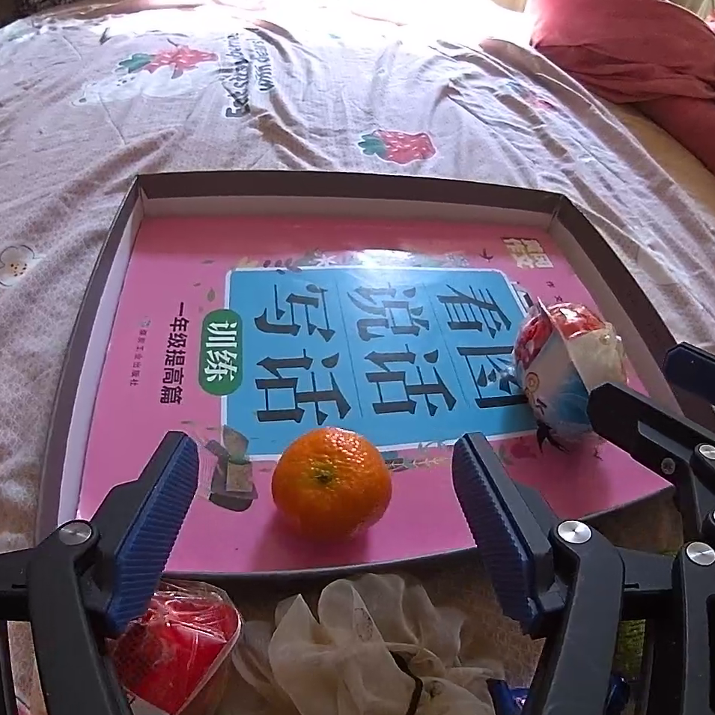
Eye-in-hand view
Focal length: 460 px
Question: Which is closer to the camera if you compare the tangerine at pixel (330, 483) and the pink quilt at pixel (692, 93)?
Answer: tangerine

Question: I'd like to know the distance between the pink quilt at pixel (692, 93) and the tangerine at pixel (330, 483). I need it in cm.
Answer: 85.7

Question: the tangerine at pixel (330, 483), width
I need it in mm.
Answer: 38

